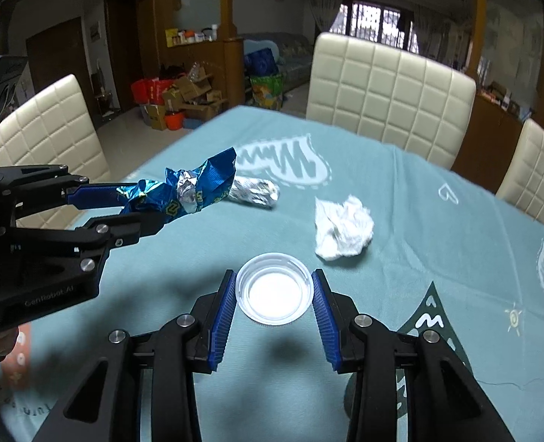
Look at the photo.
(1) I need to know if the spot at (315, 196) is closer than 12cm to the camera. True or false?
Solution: false
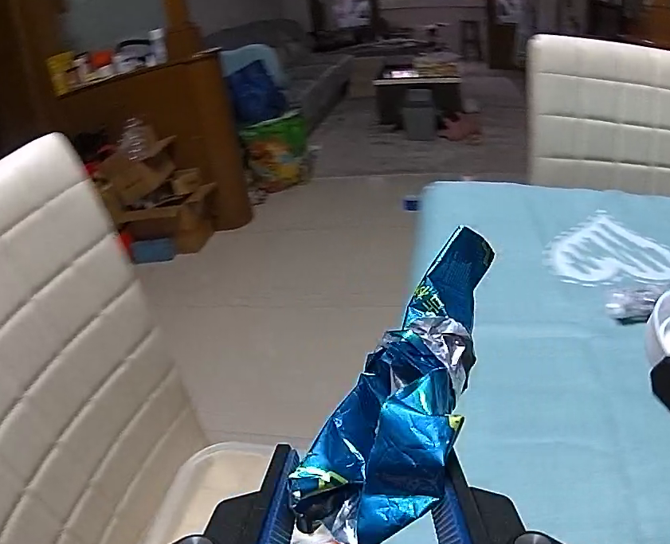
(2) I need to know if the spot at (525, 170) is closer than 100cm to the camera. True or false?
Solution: false
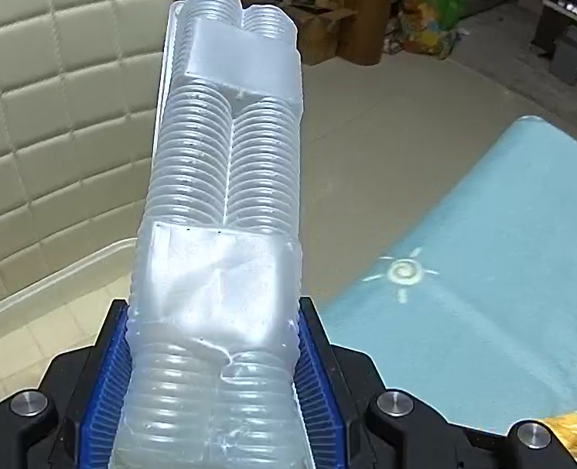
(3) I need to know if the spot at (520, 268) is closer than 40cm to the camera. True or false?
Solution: true
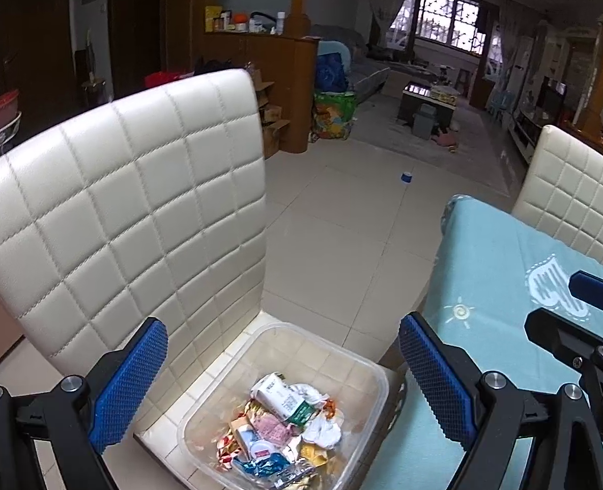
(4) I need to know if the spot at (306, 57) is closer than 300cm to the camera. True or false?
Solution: true
